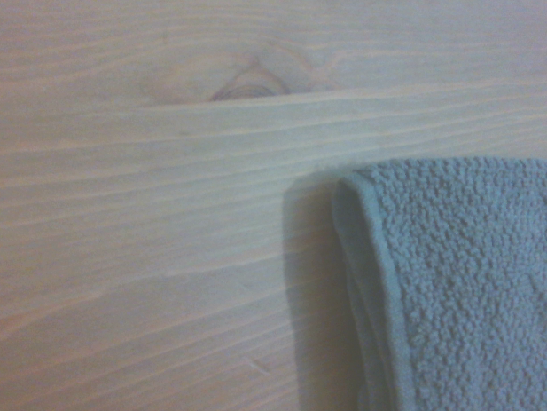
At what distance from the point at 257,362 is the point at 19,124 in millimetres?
96

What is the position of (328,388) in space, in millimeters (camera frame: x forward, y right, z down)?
(178, 18, 61)

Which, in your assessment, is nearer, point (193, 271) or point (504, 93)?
point (193, 271)

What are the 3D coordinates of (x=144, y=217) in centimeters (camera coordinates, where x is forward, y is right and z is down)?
(15.3, -3.7, 0.3)

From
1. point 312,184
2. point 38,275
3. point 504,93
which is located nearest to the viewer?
point 38,275

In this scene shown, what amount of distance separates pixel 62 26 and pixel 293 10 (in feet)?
0.266

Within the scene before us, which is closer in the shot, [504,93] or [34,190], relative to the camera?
[34,190]

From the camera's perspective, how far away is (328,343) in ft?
0.593

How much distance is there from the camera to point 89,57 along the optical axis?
151 millimetres

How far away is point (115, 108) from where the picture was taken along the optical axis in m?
0.153

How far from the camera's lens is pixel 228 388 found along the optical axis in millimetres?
160

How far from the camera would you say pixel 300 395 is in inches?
6.79

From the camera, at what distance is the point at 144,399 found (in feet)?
0.481

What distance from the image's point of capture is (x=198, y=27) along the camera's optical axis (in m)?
0.170

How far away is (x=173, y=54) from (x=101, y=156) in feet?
0.131

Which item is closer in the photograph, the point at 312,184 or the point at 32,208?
the point at 32,208

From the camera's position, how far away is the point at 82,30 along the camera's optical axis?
5.94 inches

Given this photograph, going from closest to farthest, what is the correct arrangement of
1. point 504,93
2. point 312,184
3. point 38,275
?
point 38,275, point 312,184, point 504,93

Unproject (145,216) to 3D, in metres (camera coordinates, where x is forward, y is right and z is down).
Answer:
(0.153, -0.037, 0.003)

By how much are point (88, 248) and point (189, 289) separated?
31mm

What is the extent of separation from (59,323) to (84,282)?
0.012m

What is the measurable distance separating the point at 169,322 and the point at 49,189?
49 mm

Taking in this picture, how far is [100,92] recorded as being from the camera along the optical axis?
15.1 centimetres
